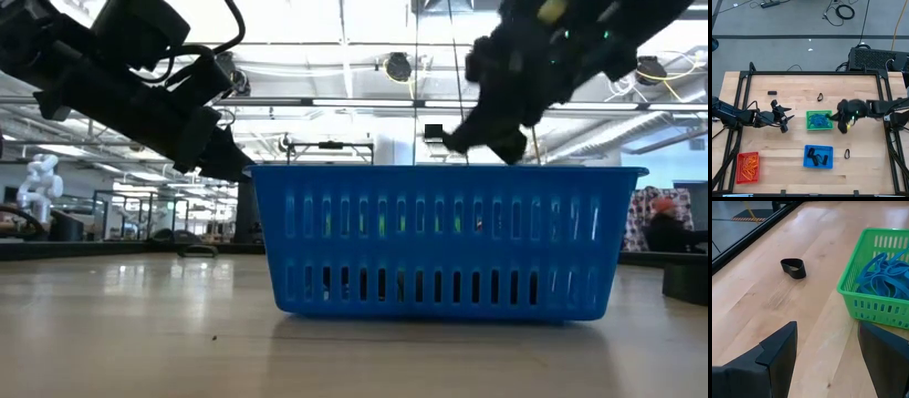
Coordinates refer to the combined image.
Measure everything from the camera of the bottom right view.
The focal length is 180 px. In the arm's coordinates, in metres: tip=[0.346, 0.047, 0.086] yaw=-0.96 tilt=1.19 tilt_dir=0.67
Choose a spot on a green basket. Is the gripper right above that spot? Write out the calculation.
Green basket: at (903, 277)
Spot straight below the gripper: (834, 392)
Error right in the image ≈ 0.098 m
Error up in the image ≈ 0.113 m
Image right, in the arm's axes = (cos(yaw), sin(yaw)) = (cos(-0.96), sin(-0.96)) = (0.574, -0.819)
Image up, in the arm's axes = (-sin(yaw), cos(yaw)) = (0.819, 0.574)
Move = error right * image right + error up * image up = 0.098 * (0.574, -0.819) + 0.113 * (0.819, 0.574) = (0.149, -0.015) m
Target = tip + move = (0.346, 0.047) + (0.149, -0.015) = (0.495, 0.032) m
Length of the move = sqrt(0.149^2 + (-0.015)^2) = 0.150 m
Lined up (within 0.02 m)? 0.150 >= 0.02, so no
